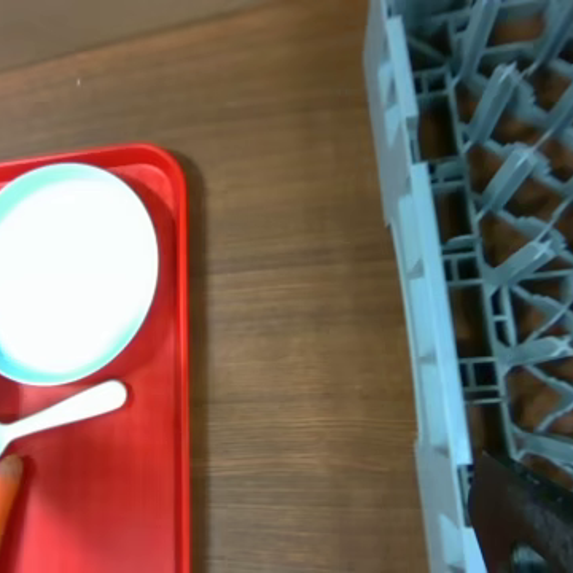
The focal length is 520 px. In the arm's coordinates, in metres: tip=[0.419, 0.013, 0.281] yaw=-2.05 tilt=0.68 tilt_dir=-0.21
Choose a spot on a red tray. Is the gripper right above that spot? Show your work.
Red tray: at (102, 506)
Going straight down, the gripper lands at: (309, 420)
Error right in the image ~ -0.159 m
Error up in the image ~ -0.066 m
Image right, in the arm's axes = (cos(yaw), sin(yaw)) = (cos(-2.05), sin(-2.05)) = (-0.461, -0.887)
Image up, in the arm's axes = (-sin(yaw), cos(yaw)) = (0.887, -0.461)
Move = error right * image right + error up * image up = -0.159 * (-0.461, -0.887) + (-0.066) * (0.887, -0.461) = (0.015, 0.171) m
New position = tip + move = (0.419, 0.013) + (0.015, 0.171) = (0.434, 0.184) m
Length of the move = sqrt(0.015**2 + 0.171**2) = 0.172 m
Lined up (within 0.02 m)? 0.172 >= 0.02, so no
